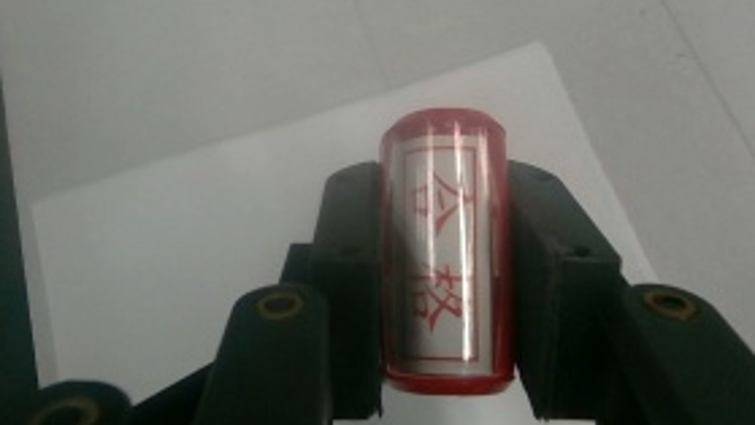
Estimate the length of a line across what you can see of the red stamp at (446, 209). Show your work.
Physical size ~ 4.3 cm
Endpoints: (444, 109), (450, 393)
Apparent size = sqrt((450 - 444)**2 + (393 - 109)**2) = 284 px
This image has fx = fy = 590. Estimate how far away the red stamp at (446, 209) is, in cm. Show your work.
Depth = focal length * physical size / apparent size = 590 * 4.3 / 284 = 8.9 cm
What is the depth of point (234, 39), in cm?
17.7
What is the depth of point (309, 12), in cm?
18.0
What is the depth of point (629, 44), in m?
0.177
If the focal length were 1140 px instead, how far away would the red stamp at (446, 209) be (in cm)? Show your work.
Depth = focal length * physical size / apparent size = 1140 * 4.3 / 284 = 17.3 cm
